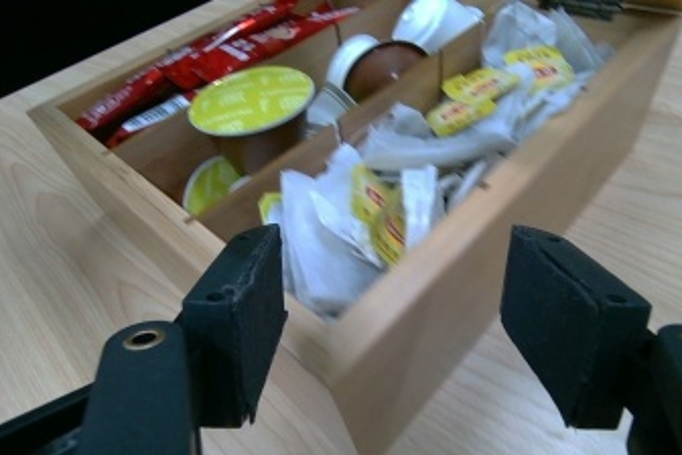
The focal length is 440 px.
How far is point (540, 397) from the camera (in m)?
0.169
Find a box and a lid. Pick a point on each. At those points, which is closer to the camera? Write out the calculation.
Box: at (382, 356), depth ≈ 11.9 cm
Lid: at (258, 96), depth ≈ 18.2 cm
Comparison: 11.9 < 18.2
Closer to the camera: box
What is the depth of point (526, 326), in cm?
8.9
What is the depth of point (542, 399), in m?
0.169
